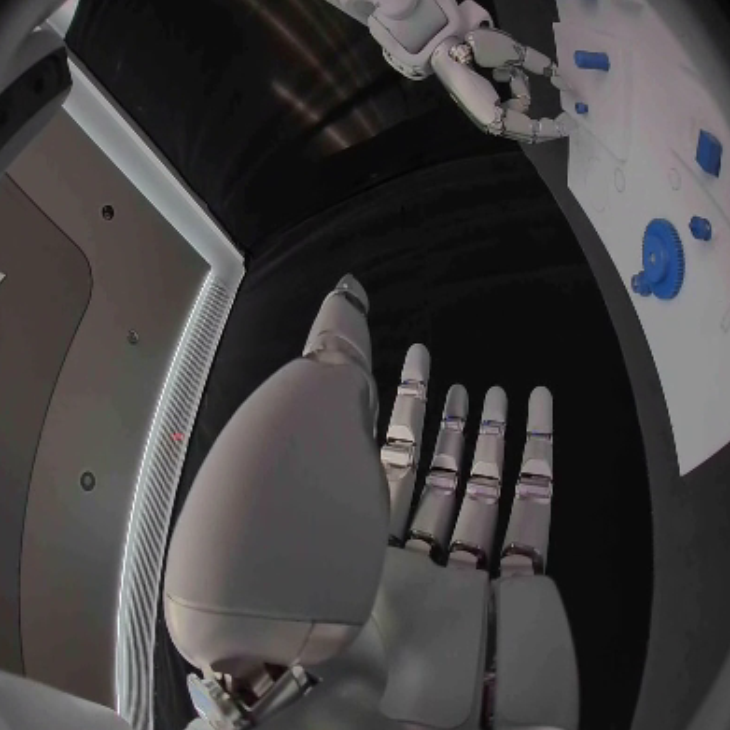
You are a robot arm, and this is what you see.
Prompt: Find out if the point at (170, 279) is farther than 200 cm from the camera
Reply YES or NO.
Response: NO

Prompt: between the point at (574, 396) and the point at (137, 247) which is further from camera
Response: point at (137, 247)

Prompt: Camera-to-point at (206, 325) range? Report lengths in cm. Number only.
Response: 120.1

